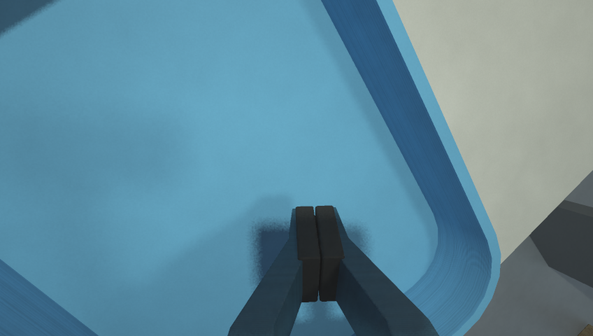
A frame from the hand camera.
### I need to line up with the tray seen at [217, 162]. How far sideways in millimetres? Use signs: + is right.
-47

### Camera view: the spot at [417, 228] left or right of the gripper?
right

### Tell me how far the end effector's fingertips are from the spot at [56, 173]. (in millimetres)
120

